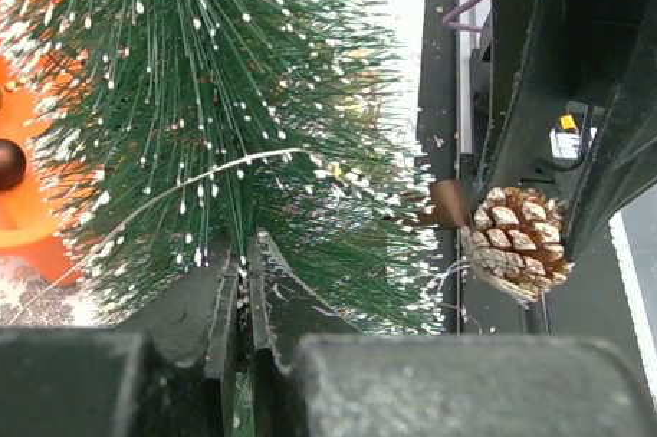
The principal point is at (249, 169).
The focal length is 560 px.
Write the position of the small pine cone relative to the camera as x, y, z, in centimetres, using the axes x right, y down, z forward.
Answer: 9.8, 2.9, 20.7
